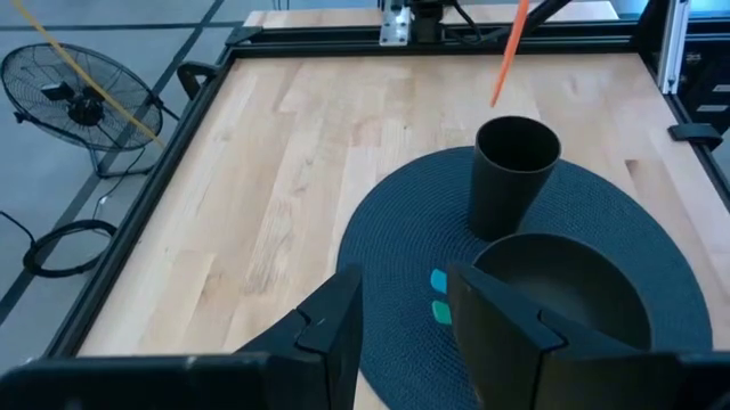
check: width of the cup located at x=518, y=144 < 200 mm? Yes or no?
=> yes
